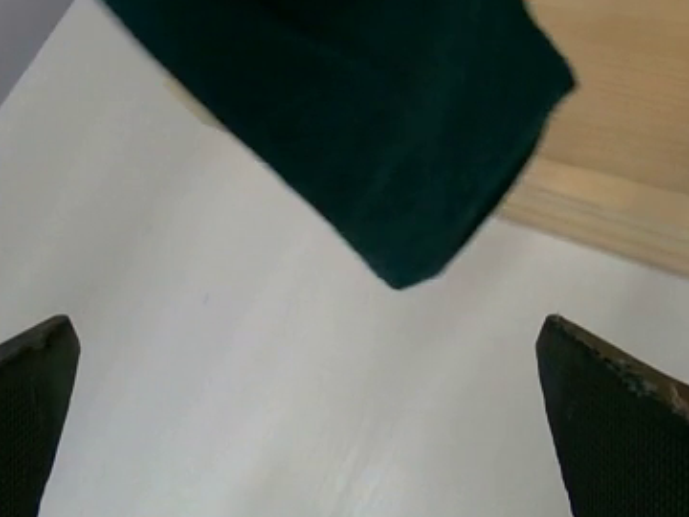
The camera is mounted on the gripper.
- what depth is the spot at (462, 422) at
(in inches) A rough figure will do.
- 14 in
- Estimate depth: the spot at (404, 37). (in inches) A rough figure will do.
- 5 in
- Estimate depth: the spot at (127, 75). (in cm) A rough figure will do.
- 61 cm
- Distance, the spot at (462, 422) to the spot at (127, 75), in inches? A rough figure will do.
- 16 in
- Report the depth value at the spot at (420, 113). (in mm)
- 148 mm
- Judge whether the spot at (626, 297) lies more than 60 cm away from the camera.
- No
